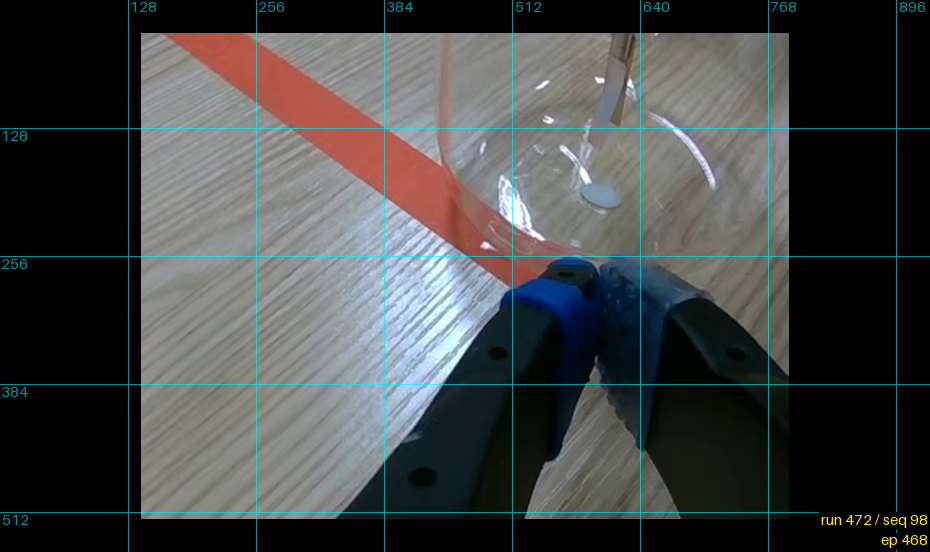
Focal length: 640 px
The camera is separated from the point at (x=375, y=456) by 149 mm.
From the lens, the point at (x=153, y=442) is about 155 mm away.
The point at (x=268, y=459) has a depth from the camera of 151 mm.
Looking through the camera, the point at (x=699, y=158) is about 197 mm away.
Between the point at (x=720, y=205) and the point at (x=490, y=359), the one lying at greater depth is the point at (x=720, y=205).
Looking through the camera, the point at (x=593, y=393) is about 154 mm away.
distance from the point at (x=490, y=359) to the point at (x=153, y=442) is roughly 101 mm
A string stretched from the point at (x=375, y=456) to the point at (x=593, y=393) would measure 53 mm.
